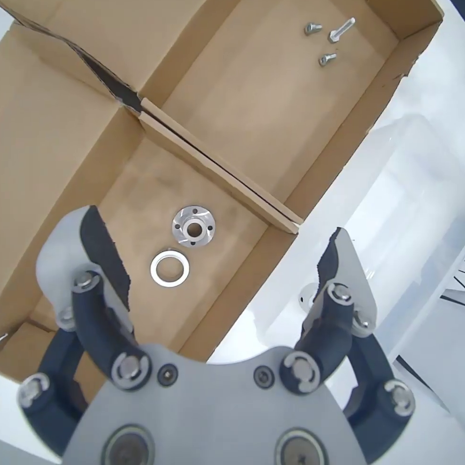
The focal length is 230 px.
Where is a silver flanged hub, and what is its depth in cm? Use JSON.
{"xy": [194, 225], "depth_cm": 28.8}
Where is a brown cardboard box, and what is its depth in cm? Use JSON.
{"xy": [141, 93], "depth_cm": 20.9}
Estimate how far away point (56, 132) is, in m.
0.226
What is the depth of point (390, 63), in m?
0.287
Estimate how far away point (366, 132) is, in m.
0.252
